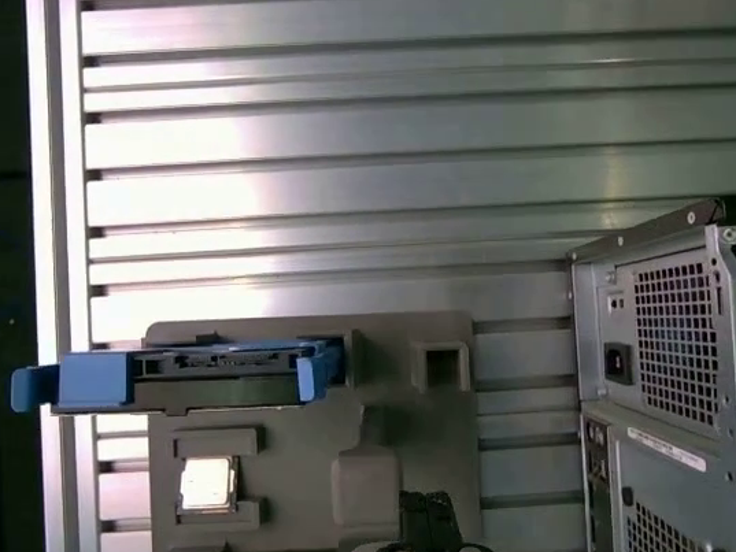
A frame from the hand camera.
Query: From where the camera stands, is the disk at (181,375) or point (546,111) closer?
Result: The disk at (181,375)
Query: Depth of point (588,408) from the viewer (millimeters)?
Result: 336 millimeters
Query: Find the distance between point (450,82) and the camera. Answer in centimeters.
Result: 37.8 centimeters
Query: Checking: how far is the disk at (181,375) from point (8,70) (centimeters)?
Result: 139.3 centimeters
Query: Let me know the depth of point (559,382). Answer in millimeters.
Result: 361 millimeters
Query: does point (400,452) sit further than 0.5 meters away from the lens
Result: No
